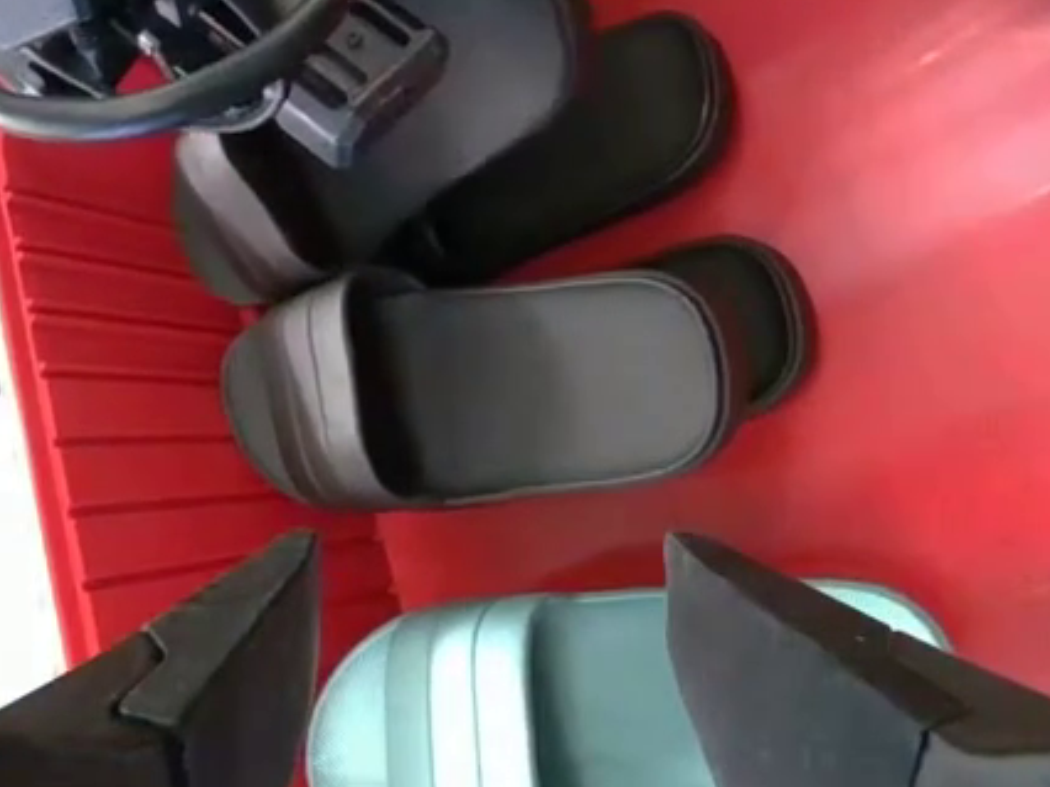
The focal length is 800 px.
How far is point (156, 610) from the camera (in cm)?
34.8
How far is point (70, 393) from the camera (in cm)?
35.6
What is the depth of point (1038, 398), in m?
0.29
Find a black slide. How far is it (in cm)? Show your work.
Location: (417, 398)
Edges: (228, 404), (810, 352)
Apparent size = √((810 - 228)² + (404 - 352)²) = 584 px
True size ≈ 26.6 cm
Distance from the camera = focal length · true size / apparent size = 800 · 26.6 / 584 = 36.4 cm
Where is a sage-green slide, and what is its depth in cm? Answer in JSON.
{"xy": [506, 748], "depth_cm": 28.9}
